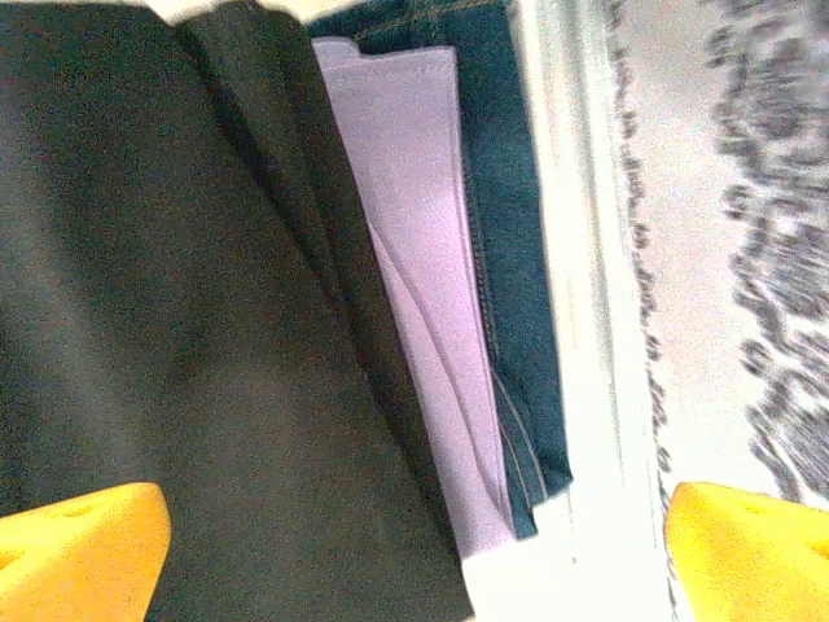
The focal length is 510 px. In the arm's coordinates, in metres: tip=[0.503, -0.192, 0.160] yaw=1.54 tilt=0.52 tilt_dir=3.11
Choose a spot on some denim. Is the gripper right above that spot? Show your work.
Denim: pixel (499, 165)
Spot straight below the gripper: (415, 440)
Error right in the image ≈ 0.034 m
Error up in the image ≈ 0.105 m
Image right, in the arm's axes = (cos(yaw), sin(yaw)) = (cos(1.54), sin(1.54)) = (0.031, 1.000)
Image up, in the arm's axes = (-sin(yaw), cos(yaw)) = (-1.000, 0.031)
Move = error right * image right + error up * image up = 0.034 * (0.031, 1.000) + 0.105 * (-1.000, 0.031) = (-0.104, 0.037) m
Target = tip + move = (0.503, -0.192) + (-0.104, 0.037) = (0.399, -0.155) m
Length of the move = sqrt((-0.104)^2 + 0.037^2) = 0.110 m
Lined up (within 0.02 m)? 0.110 >= 0.02, so no
